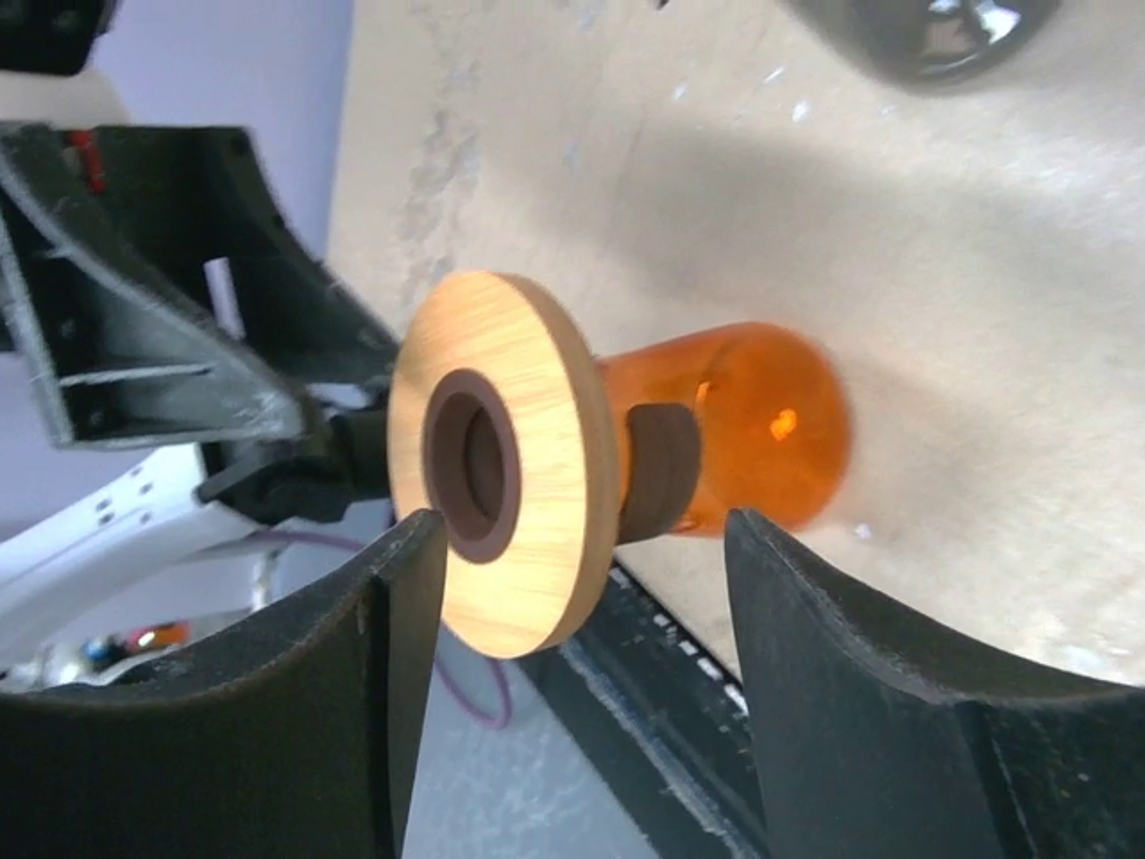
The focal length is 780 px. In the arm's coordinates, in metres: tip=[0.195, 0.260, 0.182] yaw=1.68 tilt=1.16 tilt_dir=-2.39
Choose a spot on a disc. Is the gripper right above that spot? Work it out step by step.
Disc: pixel (496, 389)
Where the gripper would land: (1011, 467)
Error right in the picture ≈ -0.081 m
Error up in the picture ≈ 0.025 m
Picture right, in the arm's axes = (cos(yaw), sin(yaw)) = (cos(1.68), sin(1.68)) = (-0.109, 0.994)
Picture up, in the arm's axes = (-sin(yaw), cos(yaw)) = (-0.994, -0.109)
Move = error right × picture right + error up × picture up = -0.081 × (-0.109, 0.994) + 0.025 × (-0.994, -0.109) = (-0.016, -0.083) m
Goal = tip + move = (0.195, 0.260) + (-0.016, -0.083) = (0.179, 0.177) m
Length of the move = √((-0.016)² + (-0.083)²) = 0.085 m
Lined up (within 0.02 m)? 0.085 ≥ 0.02, so no
